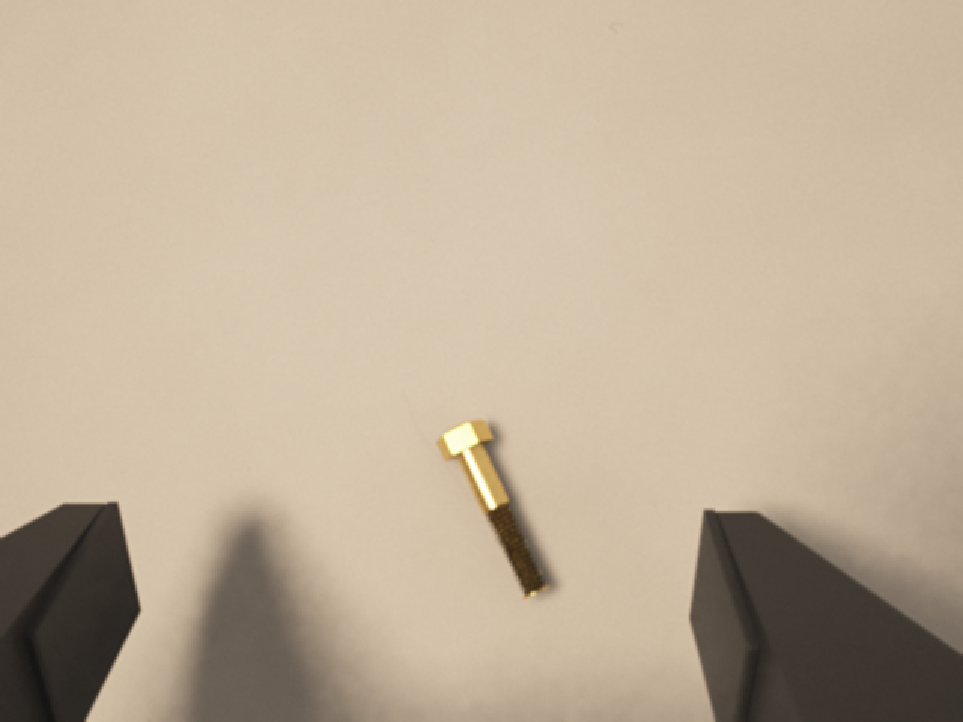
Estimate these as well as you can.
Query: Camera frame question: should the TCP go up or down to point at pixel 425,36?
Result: up
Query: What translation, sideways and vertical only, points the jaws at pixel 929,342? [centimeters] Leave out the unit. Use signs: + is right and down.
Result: [6.6, -1.7]
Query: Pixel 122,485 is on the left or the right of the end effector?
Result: left
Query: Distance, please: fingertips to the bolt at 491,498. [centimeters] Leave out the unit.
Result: 1.6
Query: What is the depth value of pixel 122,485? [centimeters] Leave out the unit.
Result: 13.3
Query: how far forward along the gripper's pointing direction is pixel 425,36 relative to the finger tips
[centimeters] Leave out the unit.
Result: 6.0
